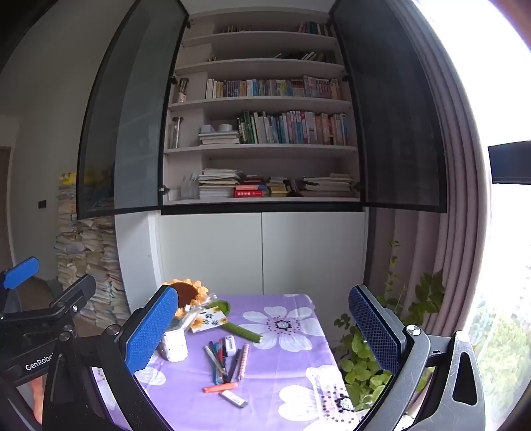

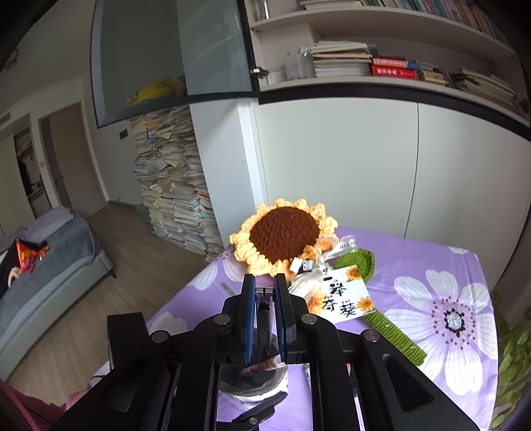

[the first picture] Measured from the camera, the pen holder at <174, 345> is 37 centimetres away.
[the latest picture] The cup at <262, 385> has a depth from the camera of 12 centimetres.
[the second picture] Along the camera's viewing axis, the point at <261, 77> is 57 centimetres out.
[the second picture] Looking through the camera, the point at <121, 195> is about 246 centimetres away.
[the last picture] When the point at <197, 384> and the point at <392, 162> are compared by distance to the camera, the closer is the point at <197, 384>.
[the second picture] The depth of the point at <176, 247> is 140 centimetres.
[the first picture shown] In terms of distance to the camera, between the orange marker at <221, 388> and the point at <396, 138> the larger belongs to the point at <396, 138>.
